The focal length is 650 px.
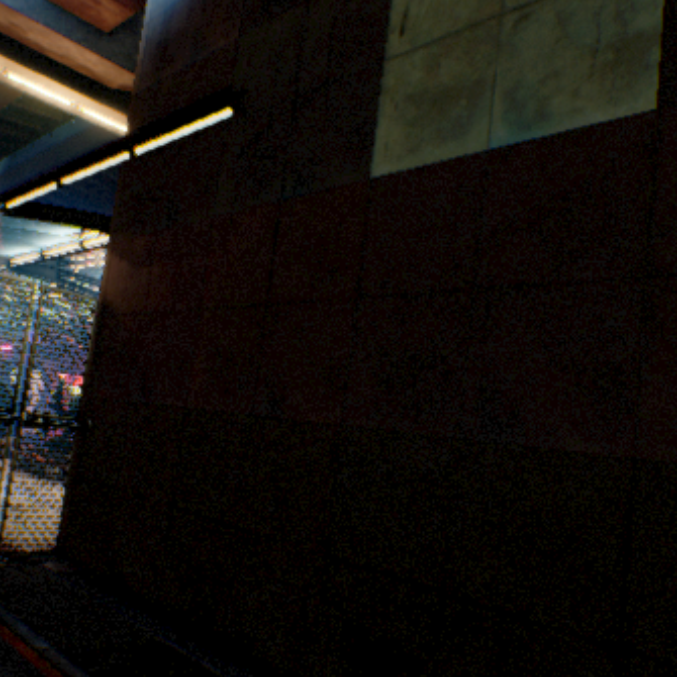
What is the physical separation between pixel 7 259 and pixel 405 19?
1518 centimetres

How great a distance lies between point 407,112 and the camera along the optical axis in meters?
7.99

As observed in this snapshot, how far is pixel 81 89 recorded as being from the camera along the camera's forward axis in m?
19.3

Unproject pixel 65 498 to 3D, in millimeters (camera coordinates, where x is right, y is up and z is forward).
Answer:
(-5022, -2935, 11095)

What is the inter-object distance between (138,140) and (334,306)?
3555mm

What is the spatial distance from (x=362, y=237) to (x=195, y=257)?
10.9 ft

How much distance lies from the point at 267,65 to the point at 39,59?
12.2 meters

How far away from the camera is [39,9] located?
16856 millimetres

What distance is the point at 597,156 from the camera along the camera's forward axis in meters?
6.50

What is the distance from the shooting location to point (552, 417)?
6.25 meters

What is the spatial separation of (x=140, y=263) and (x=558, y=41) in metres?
7.20

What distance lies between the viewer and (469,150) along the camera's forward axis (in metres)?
7.35

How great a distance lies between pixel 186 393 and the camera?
9615 mm

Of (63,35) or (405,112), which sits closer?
(405,112)

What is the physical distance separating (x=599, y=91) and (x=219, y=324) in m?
5.41

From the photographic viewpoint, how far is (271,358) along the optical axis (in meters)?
8.61

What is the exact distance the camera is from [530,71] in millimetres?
7094

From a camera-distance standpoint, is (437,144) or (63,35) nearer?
(437,144)

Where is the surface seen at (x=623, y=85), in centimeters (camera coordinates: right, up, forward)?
(247, 227, 648)

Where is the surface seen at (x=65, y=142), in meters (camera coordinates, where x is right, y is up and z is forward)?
(-14.56, 10.47, 32.56)
